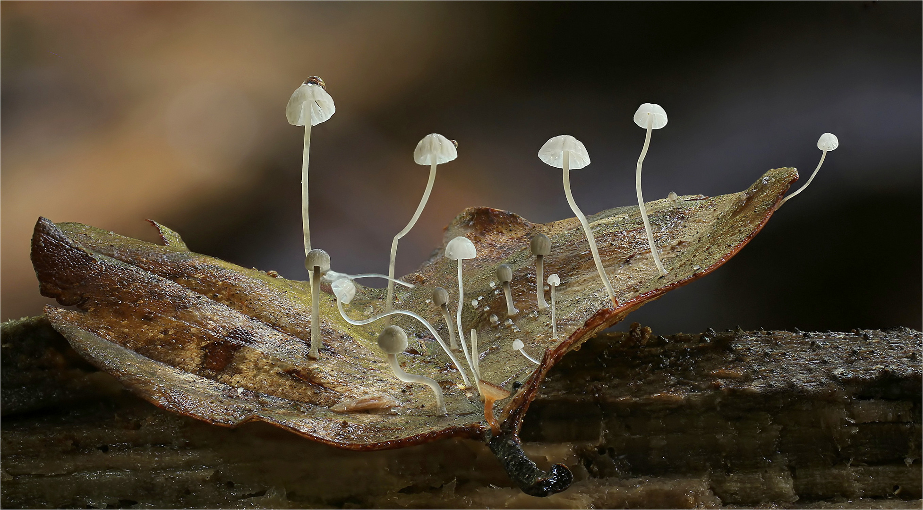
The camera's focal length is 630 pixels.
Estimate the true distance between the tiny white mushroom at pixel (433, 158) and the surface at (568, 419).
2.3 cm
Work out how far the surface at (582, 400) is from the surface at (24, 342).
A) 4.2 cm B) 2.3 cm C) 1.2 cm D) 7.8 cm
A
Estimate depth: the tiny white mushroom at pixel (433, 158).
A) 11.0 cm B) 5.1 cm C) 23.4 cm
B
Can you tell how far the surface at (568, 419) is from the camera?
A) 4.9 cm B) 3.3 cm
A
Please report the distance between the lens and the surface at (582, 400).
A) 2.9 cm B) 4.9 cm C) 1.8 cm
B
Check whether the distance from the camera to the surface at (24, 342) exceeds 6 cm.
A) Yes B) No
B
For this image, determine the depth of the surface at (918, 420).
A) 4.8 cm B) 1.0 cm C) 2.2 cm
A
